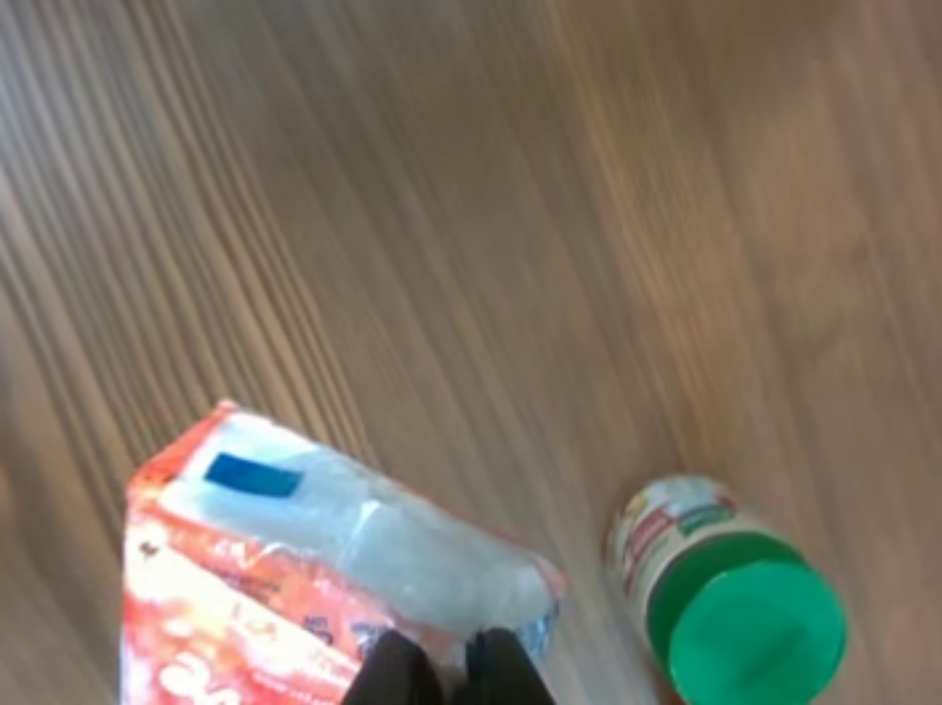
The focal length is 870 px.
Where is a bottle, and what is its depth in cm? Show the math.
Position in the image: (730, 599)
Edge pixels: (624, 509), (814, 699)
Size in the image = sqrt((814 - 624)^2 + (699 - 509)^2) = 269 px
Actual size ≈ 9.9 cm
Distance = focal length * actual size / size in the image = 870 * 9.9 / 269 = 32.0 cm
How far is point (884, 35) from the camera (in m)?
0.34
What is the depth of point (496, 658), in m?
0.08
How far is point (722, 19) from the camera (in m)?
0.33
